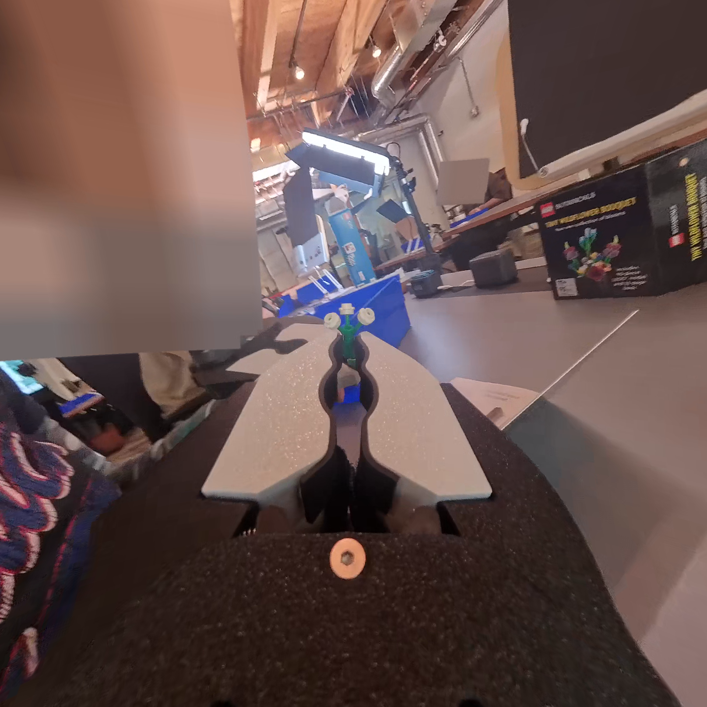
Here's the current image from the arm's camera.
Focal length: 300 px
Prompt: Can you tell how far the point at (629, 104) is from the camera? [centimeters] Format: JSON
Response: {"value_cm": 34.0}

Prompt: Please tell me the depth of the point at (254, 64) as seen from the camera. [centimeters] Format: JSON
Response: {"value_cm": 328.5}

Prompt: Of the two, the point at (137, 384) and the point at (118, 443), which one is farther back? Format: JSON
Response: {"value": "point at (118, 443)"}

Prompt: Given 72 centimetres, is the point at (169, 405) nearer the camera than that? Format: JSON
Response: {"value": false}

Prompt: What distance is the point at (374, 86) from the camera at? [centimeters] Format: JSON
Response: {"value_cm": 399.1}

